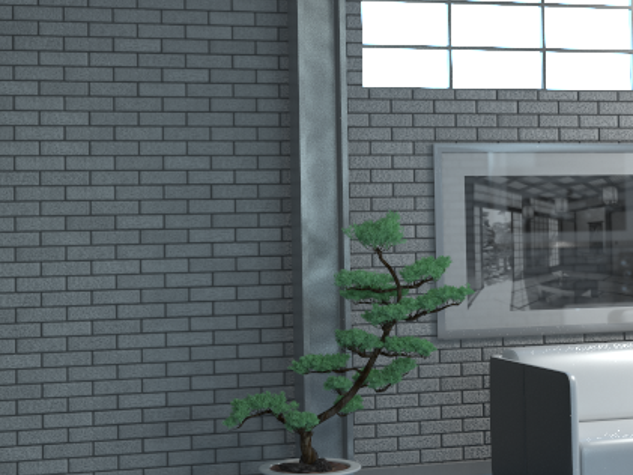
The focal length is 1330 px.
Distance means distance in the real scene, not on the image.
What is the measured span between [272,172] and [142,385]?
123 centimetres

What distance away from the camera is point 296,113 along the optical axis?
6.44 meters

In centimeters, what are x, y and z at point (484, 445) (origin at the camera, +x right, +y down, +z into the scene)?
(88, 108, 697)

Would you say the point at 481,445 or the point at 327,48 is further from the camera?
the point at 481,445

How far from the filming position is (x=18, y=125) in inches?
250

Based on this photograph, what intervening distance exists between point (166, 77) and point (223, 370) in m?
1.47

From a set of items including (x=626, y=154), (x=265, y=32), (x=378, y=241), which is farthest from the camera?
(x=626, y=154)

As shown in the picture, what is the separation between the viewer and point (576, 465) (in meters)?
5.59

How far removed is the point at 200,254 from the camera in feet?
21.6

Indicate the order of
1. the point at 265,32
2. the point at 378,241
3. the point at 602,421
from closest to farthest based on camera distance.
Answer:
the point at 378,241 → the point at 602,421 → the point at 265,32

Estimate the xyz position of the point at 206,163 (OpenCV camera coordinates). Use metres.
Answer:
(-0.54, -0.37, 6.58)

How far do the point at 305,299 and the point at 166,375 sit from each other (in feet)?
2.57

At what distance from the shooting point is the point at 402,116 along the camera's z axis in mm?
6852

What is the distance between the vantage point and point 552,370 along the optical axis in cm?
574

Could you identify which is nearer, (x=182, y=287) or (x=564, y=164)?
(x=182, y=287)

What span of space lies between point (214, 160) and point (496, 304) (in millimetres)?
1666

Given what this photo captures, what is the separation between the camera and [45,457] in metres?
6.38

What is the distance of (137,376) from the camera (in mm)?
6495

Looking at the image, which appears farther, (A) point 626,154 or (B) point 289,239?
(A) point 626,154

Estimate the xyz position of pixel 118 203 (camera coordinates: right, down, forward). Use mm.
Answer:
(-959, -165, 6470)

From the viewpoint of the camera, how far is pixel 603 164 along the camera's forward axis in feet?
23.4

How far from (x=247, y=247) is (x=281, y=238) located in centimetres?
18

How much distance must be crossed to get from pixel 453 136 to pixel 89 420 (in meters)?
2.33
